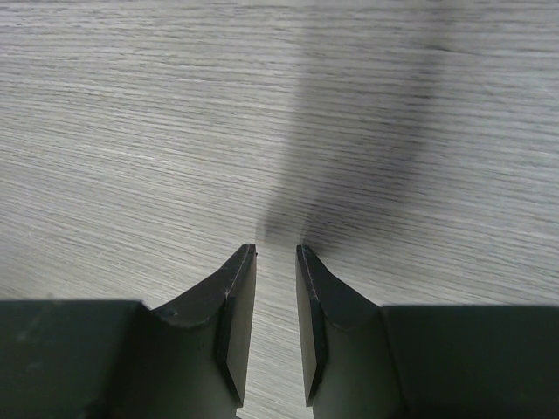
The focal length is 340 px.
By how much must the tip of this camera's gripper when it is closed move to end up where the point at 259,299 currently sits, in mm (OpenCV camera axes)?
(-8, 29, 29)

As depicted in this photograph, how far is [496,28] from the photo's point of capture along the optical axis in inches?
3.52

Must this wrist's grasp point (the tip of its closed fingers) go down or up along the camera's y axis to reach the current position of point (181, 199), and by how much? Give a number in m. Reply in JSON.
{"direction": "up", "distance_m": 0.023}

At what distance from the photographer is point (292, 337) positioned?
183mm

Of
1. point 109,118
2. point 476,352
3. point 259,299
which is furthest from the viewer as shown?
point 259,299

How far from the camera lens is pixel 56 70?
0.156 meters

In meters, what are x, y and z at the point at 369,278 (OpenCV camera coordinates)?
(0.038, 0.029, 0.145)

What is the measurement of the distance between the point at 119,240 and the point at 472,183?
18.4 cm

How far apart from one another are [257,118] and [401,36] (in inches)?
2.19

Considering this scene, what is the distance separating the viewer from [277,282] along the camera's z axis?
6.58 inches

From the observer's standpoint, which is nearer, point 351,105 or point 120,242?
point 351,105

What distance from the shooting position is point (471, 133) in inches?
4.08

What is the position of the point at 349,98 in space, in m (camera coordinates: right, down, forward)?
(0.023, -0.037, 0.113)

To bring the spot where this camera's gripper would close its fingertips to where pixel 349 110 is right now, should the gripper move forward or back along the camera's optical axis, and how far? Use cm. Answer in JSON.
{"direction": "back", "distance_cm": 3.5}

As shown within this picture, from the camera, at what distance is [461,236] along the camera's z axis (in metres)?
0.120

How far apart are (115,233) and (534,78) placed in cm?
20.3

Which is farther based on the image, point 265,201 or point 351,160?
point 265,201

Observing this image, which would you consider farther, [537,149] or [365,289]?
[365,289]

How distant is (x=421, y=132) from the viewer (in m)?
0.109

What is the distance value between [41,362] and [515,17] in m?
0.118

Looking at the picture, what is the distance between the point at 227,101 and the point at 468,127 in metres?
0.084

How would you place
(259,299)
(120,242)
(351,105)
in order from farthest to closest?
(120,242) → (259,299) → (351,105)

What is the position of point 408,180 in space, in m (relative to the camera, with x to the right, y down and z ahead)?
(0.044, -0.010, 0.118)

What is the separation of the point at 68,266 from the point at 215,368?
223 mm

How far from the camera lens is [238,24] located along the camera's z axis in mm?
114

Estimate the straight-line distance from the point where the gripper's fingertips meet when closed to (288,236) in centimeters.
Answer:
0.9

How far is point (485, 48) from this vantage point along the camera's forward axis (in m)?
0.092
